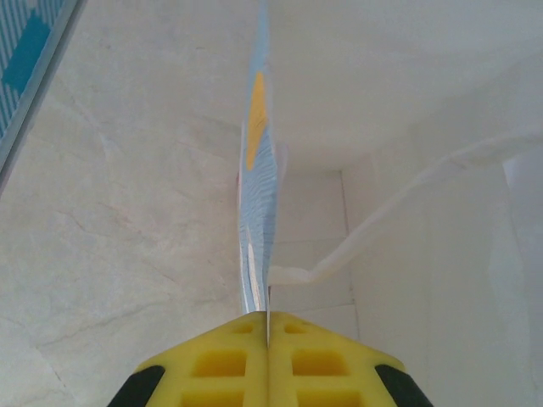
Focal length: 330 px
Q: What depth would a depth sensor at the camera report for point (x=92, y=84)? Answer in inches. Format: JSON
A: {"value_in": 13.8}
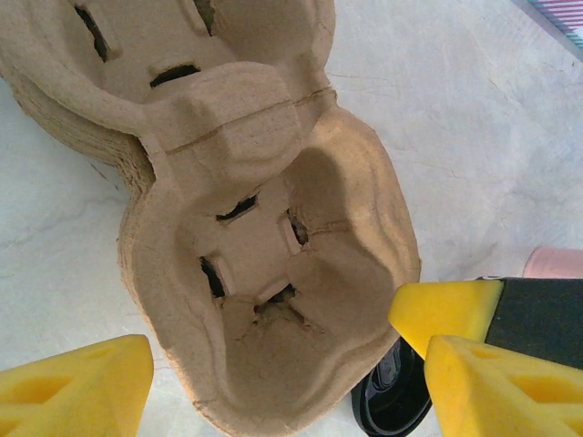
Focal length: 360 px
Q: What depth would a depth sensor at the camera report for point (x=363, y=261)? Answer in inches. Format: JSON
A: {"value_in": 6.0}
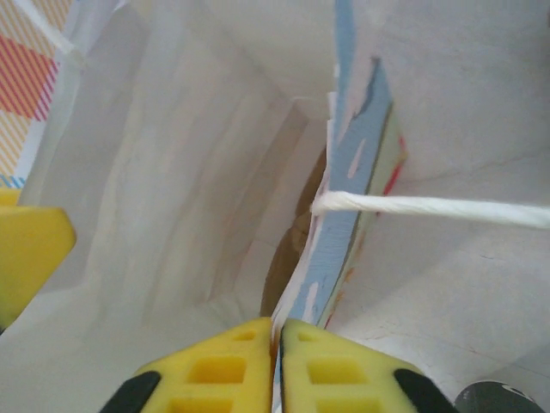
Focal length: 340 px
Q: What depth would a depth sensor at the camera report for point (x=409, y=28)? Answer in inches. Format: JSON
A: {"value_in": 13.0}
